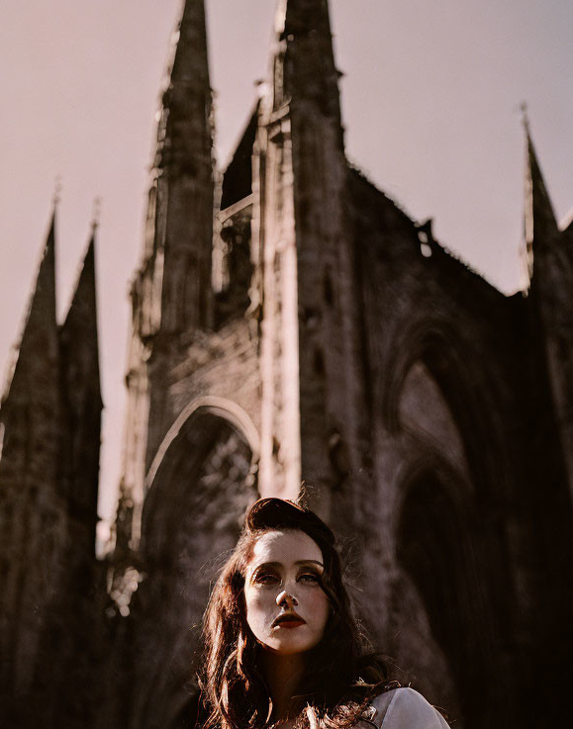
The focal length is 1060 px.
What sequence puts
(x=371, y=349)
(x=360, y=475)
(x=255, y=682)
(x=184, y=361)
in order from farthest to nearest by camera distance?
(x=184, y=361)
(x=371, y=349)
(x=360, y=475)
(x=255, y=682)

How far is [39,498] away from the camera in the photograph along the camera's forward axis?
582 inches

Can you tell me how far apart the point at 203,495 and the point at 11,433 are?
300cm

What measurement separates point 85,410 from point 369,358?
21.3ft

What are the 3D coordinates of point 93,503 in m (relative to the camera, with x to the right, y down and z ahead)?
(-3.03, 2.19, 16.67)

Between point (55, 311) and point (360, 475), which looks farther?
point (55, 311)

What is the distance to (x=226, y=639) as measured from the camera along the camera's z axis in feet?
7.91

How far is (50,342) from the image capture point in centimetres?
1648

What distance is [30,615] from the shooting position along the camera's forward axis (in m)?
13.8

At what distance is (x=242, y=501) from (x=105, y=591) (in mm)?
2359

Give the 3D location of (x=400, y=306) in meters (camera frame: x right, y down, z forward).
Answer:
(1.56, -0.80, 14.49)

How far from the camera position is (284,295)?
38.7ft

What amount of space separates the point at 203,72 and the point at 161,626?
1041cm

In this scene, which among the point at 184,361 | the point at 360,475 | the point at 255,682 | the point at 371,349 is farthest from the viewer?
the point at 184,361

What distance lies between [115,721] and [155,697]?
1.86 feet

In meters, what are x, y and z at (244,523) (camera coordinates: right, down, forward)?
(-0.10, 0.37, 2.45)

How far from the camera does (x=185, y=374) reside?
50.0 feet

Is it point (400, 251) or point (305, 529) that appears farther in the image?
point (400, 251)

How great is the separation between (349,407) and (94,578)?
6.36 metres

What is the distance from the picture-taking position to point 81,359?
58.3 feet

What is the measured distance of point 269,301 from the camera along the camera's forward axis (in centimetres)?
1206

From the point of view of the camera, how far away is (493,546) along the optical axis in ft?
47.2

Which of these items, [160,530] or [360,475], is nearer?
[360,475]
